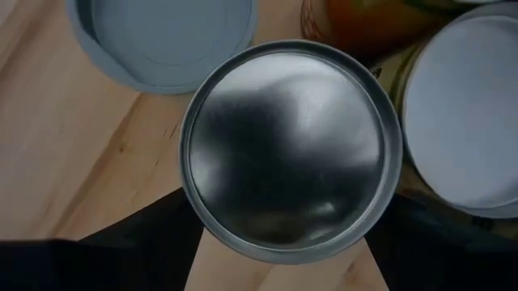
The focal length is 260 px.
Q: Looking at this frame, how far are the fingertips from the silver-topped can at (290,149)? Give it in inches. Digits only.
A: 1.3
